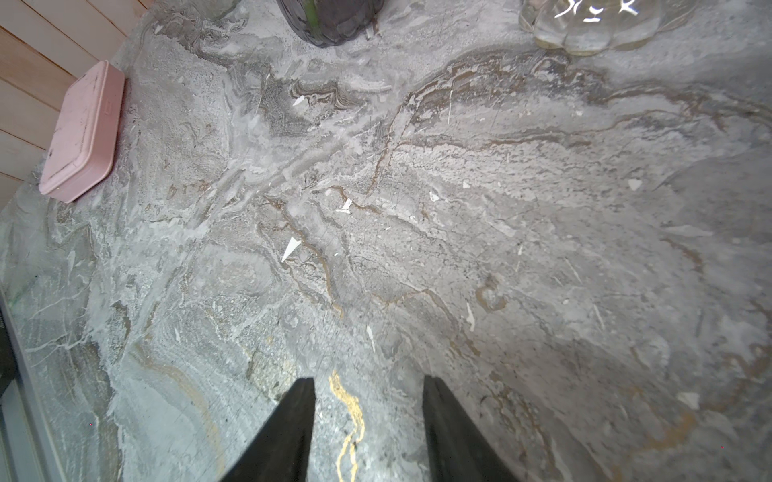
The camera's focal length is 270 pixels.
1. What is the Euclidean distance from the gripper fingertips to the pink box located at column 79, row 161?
430 mm
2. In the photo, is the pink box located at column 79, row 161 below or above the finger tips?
above
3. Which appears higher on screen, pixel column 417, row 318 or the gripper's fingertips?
pixel column 417, row 318
